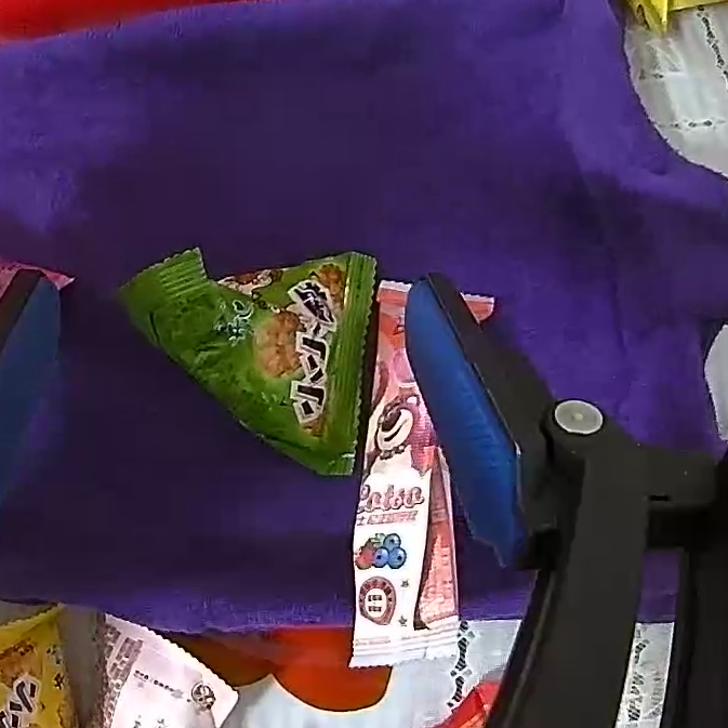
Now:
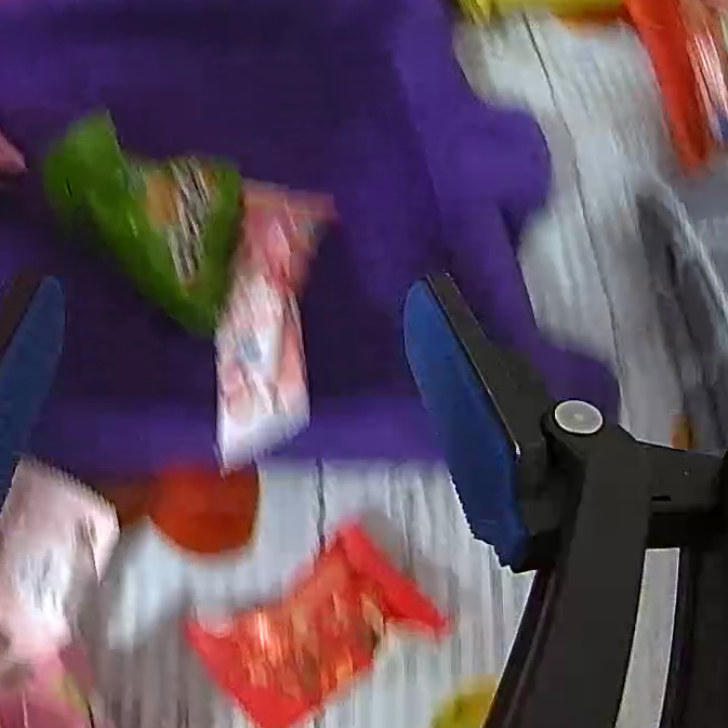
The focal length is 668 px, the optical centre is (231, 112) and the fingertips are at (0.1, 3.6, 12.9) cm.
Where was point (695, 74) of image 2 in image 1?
out of view
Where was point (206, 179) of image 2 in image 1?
[332, 293]
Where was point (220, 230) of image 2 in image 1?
[350, 355]
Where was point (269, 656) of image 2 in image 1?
out of view
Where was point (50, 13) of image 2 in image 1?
[113, 52]
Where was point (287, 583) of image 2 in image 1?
out of view
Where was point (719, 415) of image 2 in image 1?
out of view
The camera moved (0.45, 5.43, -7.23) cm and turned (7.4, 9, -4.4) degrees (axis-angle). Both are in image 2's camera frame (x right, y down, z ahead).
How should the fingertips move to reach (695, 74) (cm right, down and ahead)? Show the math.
Same point in image 1: out of view, so can't triangulate
Depth by eye ~ 25.6 cm
Right of the camera ~ 21.6 cm
Down from the camera ~ -1.8 cm
Offset = (right, down, depth) - fingertips = (21.6, -1.8, 25.6) - (0.1, 3.6, 12.9) = (21.5, -5.4, 12.7) cm
Between the fingers? no
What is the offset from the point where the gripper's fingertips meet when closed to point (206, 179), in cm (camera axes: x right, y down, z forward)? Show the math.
Same point in image 1: (332, 293)
Lens distortion: small
Corrected for the turn = (332, 293) rotated by (-7.4, -9, 4.4) degrees = (210, 391)
Disparity in y = 391 - 179 = 212 px
Pixels from centre = 391 - 112 = 279 px
Depth = (focal length * move down - pixels from centre * move ahead) / disparity = (668 * 5.43 - 279 * (-7.23)) / 212 = (3627.24 - (-2017.17)) / 212 = 5644.41 / 212 = 26.6 cm
Right of the camera = (x - centre x) * depth / focal length = (206 - 231) * 26.6 / 668 = -1.0 cm
Down from the camera = (y - centre y) * depth / focal length = (179 - 112) * 26.6 / 668 = 2.7 cm
Offset = (right, down, depth) - fingertips = (-1.0, 2.7, 26.6) - (0.1, 3.6, 12.9) = (-1.1, -0.9, 13.7) cm
Between the fingers? no
